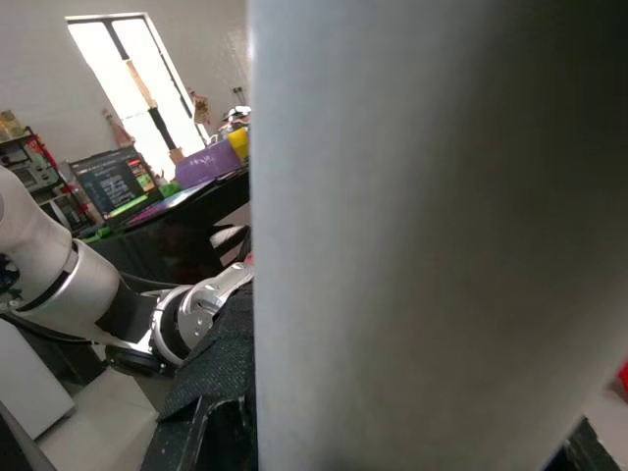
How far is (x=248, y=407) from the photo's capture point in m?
0.061

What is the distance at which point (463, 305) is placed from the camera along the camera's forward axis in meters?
0.043

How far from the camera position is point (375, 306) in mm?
45

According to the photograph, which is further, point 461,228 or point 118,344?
point 118,344

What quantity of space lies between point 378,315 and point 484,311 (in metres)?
0.011

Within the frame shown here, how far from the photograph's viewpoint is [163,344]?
0.306 meters

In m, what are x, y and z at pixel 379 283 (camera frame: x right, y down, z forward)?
(0.008, 0.006, 0.044)

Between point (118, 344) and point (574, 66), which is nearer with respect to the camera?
point (574, 66)

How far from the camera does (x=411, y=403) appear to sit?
51 millimetres

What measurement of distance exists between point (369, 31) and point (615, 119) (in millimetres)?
23

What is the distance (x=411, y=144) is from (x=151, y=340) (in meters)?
0.320

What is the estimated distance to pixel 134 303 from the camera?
321 mm

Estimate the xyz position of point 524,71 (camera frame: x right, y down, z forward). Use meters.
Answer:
(0.018, -0.014, 0.034)

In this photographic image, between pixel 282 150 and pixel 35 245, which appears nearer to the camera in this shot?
pixel 282 150

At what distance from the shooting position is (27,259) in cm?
25.3

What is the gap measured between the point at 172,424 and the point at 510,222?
0.188ft

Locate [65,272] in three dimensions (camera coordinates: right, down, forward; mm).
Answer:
(-170, 28, 273)

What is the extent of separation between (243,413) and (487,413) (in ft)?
0.116

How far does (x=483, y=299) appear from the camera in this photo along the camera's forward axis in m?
0.042

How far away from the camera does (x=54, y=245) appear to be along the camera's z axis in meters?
0.270

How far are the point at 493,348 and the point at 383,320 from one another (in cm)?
1.3
